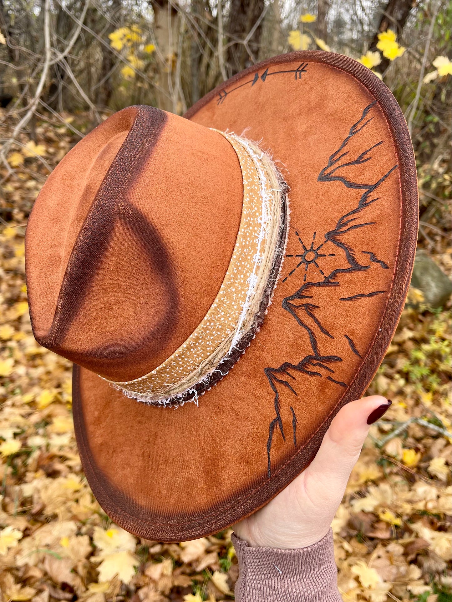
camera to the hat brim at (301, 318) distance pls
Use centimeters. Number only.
33.8

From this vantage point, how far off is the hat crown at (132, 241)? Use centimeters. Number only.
31.0

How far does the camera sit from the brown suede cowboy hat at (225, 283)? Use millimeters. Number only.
340

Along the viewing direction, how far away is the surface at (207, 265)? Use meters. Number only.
0.333

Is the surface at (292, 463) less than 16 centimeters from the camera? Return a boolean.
false

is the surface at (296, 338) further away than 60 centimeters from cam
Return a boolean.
false

